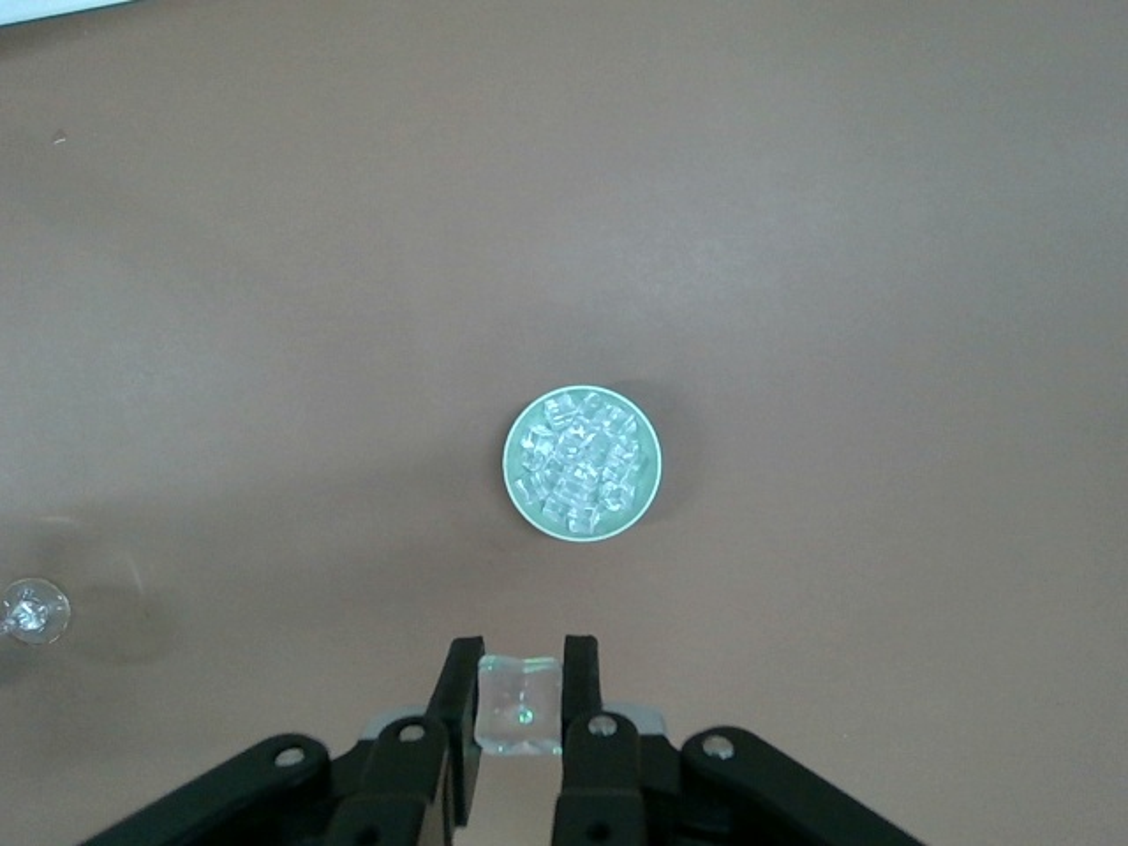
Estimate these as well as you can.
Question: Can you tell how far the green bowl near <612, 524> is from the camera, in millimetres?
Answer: approx. 585 mm

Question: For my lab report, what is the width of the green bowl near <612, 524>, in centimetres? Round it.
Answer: approx. 13 cm

